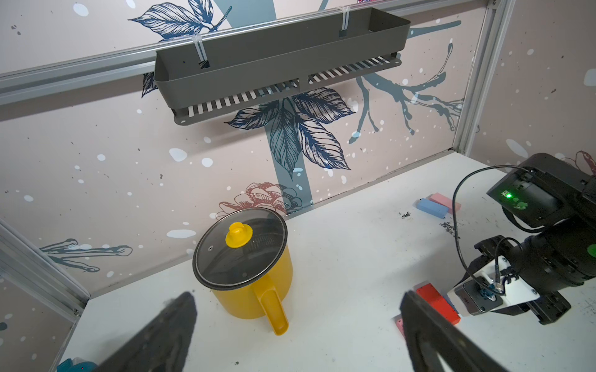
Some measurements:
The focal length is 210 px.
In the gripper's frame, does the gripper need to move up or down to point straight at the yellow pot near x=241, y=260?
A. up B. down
B. down
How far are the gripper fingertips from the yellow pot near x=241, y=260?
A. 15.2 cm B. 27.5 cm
B. 27.5 cm
